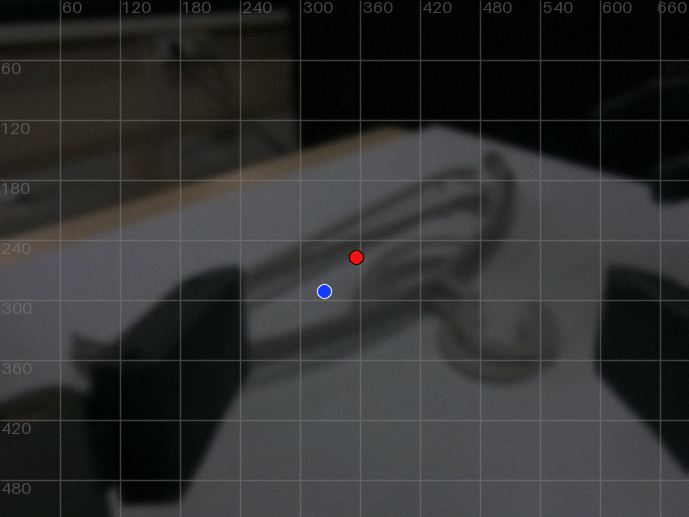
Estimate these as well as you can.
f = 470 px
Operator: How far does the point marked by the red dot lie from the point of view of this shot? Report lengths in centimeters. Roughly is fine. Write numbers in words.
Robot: Thirty-nine centimetres.
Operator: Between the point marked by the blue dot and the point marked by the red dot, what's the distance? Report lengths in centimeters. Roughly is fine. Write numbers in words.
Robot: Five centimetres.
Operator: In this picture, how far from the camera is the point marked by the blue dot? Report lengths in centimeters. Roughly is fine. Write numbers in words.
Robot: Thirty-five centimetres.
